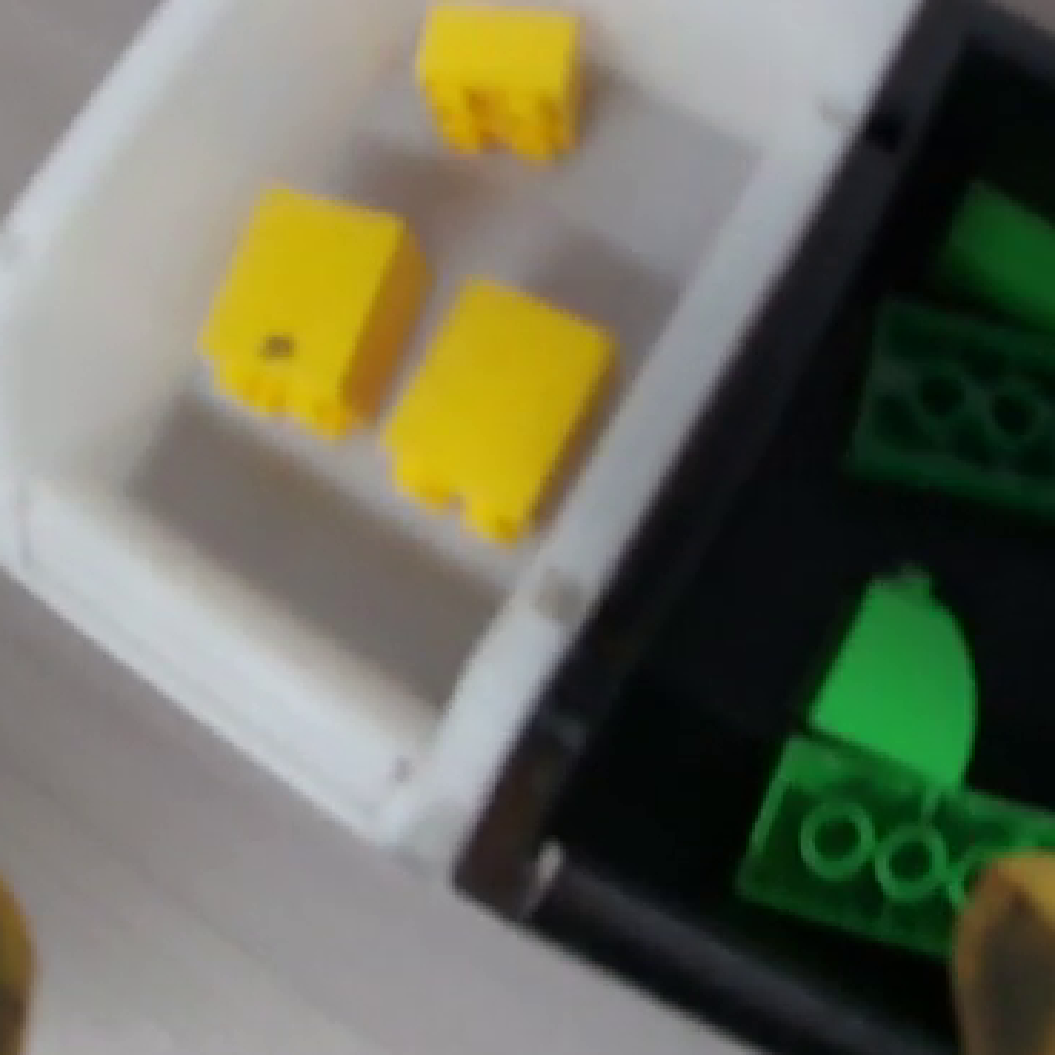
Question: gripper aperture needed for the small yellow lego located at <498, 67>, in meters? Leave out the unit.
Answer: 0.034

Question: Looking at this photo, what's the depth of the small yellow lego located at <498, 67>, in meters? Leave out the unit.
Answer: 0.249

